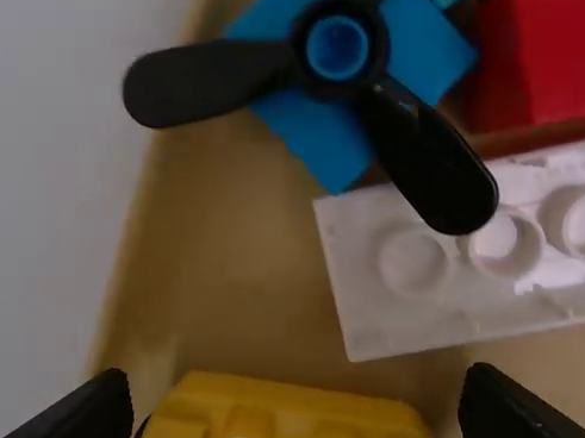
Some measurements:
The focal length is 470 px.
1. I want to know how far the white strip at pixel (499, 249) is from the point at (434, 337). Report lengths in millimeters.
20 millimeters
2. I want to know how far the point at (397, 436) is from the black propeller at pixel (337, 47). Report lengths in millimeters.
67 millimeters
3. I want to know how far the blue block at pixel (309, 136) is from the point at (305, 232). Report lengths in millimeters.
27 millimeters
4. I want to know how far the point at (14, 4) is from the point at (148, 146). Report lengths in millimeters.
43 millimeters
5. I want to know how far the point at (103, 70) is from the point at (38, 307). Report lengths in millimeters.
57 millimeters
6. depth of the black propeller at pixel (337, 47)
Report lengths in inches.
2.7 inches
